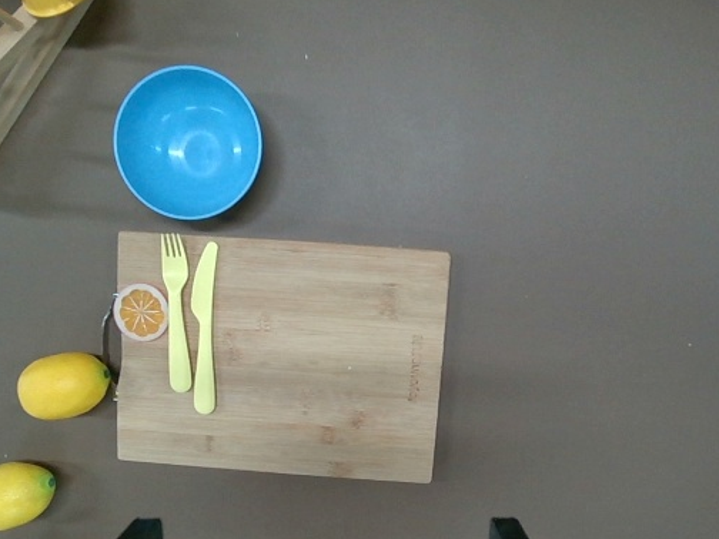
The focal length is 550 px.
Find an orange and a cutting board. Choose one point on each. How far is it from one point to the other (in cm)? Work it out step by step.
Orange: at (140, 307), depth ≈ 54.9 cm
Cutting board: at (327, 330), depth ≈ 55.0 cm
Gap in the image plane ≈ 18.8 cm
Depth gap = 55.0 - 54.9 = 0.1 cm
Straight-line distance = √(gap in the image plane² + depth gap²) = √(18.8² + 0.1²) = 18.8 cm
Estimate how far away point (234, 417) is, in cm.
56.5
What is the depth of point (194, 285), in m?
0.55
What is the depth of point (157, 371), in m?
0.56
